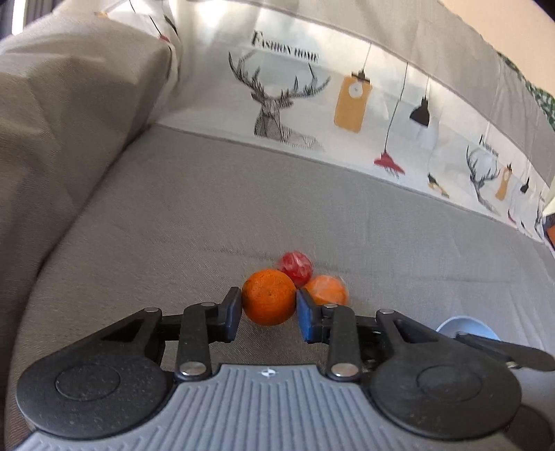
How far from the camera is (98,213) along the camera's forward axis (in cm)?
19.0

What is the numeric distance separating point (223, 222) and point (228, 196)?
0.137 feet

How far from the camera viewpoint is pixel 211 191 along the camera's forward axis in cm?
27.7

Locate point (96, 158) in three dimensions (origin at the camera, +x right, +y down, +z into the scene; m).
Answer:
(-0.156, -0.066, 0.187)

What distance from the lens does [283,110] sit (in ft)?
1.408

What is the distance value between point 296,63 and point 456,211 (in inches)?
17.16

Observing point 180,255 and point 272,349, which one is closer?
point 272,349

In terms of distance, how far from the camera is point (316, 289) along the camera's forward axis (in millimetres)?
182

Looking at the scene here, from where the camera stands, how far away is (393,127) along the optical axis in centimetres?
46.9

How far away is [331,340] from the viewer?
0.077 meters

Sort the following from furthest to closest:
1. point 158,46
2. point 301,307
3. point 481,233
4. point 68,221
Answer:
point 481,233, point 158,46, point 68,221, point 301,307

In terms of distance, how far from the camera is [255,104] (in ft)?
1.377

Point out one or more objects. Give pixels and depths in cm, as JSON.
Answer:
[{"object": "plastic-wrapped orange", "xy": [328, 290], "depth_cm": 18.1}, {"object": "bare orange", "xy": [269, 301], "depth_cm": 13.9}, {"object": "red wrapped fruit", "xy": [296, 264], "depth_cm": 20.8}]

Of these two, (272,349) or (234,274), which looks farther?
(234,274)

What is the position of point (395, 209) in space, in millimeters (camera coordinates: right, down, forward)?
(195, -35, 370)

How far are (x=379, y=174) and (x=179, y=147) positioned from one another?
339 mm

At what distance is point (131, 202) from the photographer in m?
0.223

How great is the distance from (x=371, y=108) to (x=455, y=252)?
315 millimetres
